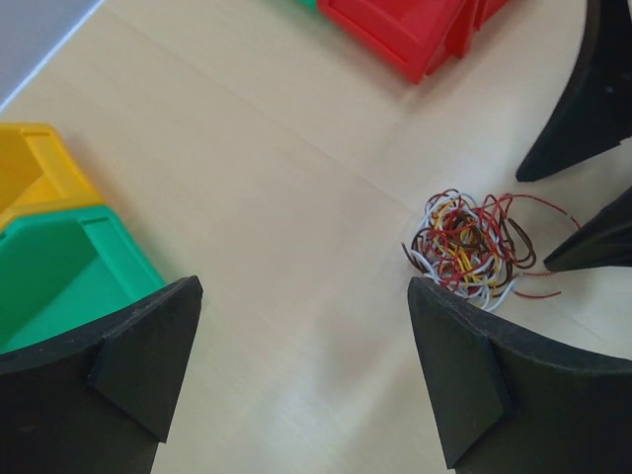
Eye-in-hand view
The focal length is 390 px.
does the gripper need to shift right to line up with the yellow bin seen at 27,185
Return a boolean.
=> False
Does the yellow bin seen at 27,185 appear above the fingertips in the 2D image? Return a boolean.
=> True
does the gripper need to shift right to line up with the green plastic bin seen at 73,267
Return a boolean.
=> False
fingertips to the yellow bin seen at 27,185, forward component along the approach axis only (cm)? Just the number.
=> 20.2
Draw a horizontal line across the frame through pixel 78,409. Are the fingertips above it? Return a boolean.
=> True
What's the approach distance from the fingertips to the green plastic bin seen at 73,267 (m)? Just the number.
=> 0.111
